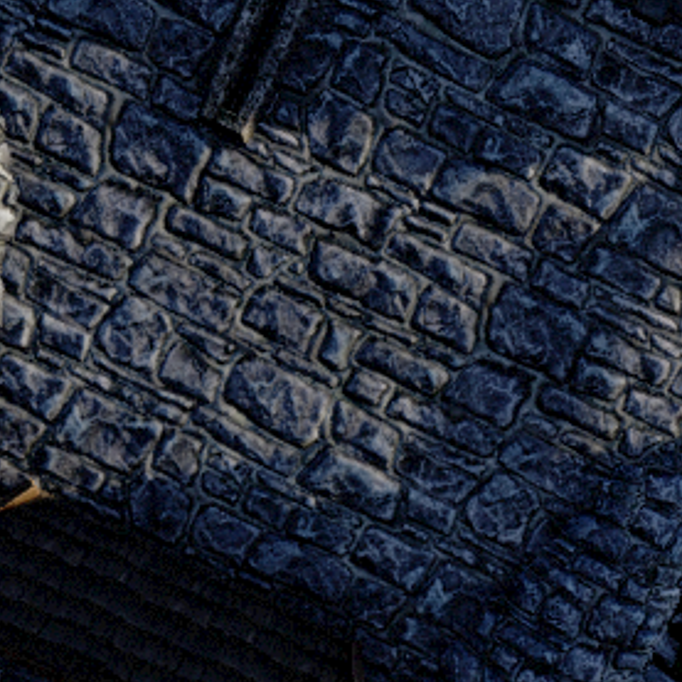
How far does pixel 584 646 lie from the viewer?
30.9ft

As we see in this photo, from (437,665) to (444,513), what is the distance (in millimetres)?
1937

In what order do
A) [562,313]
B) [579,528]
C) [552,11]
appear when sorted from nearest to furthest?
[552,11] → [562,313] → [579,528]

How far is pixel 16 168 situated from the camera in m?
9.11

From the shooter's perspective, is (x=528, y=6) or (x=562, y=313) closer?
(x=528, y=6)

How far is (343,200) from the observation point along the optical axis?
8.67m

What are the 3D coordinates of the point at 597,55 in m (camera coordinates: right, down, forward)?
(2.74, -3.04, 7.80)

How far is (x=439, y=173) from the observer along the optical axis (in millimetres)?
8423

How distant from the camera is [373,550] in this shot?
987cm

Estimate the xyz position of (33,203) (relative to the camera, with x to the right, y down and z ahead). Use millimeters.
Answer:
(-3448, -1623, 9198)

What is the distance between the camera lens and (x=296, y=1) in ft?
26.2

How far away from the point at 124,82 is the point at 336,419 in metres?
4.49

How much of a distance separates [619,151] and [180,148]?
4.84m

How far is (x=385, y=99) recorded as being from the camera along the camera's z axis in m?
8.27

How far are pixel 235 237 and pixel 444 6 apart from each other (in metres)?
3.46

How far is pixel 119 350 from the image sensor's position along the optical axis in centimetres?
958

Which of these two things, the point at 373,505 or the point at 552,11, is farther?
the point at 373,505

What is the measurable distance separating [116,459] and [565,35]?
7.07 metres

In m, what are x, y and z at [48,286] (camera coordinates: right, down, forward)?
(-3.31, -0.70, 9.47)

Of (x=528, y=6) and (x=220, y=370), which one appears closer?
(x=528, y=6)

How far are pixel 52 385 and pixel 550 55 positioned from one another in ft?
22.4

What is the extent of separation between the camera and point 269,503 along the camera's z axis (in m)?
9.88

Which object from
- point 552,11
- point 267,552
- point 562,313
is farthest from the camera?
point 267,552
